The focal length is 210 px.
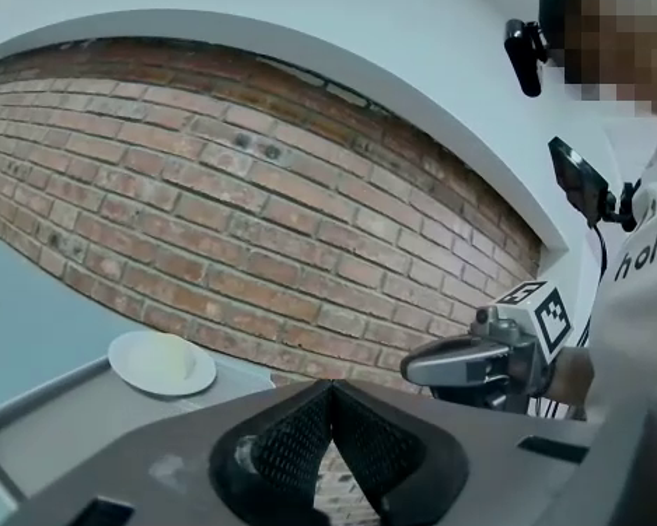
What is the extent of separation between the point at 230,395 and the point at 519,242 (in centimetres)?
100.6

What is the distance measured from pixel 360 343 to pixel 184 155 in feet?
1.940

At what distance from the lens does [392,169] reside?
20.34 inches

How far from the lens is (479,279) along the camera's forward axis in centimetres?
59.4

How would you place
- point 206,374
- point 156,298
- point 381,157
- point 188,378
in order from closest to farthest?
1. point 188,378
2. point 206,374
3. point 156,298
4. point 381,157

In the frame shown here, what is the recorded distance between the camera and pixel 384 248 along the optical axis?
0.504m

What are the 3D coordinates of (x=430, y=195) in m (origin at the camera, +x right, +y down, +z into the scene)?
(0.282, -0.191, 0.547)

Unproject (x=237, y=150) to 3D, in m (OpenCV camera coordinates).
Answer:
(-0.199, -0.252, 0.422)

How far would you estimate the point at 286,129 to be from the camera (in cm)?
45.0

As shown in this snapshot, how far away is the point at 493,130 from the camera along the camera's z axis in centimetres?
44.6

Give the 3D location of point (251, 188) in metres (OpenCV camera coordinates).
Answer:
(-0.163, -0.162, 0.429)

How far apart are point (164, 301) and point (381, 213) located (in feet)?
1.734

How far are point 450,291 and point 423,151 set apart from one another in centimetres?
40.7

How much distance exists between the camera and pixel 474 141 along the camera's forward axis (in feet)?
1.463

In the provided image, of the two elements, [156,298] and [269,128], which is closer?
[156,298]

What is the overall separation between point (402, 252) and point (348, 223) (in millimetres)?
159

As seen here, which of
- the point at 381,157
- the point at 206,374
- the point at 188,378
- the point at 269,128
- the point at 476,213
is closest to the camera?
the point at 188,378

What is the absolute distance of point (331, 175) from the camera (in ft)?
1.557

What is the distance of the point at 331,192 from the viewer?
1.557ft

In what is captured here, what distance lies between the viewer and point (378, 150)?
0.508 metres

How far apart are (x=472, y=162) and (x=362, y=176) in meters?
0.340

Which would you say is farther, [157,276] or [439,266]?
[439,266]

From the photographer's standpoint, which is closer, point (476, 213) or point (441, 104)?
point (441, 104)
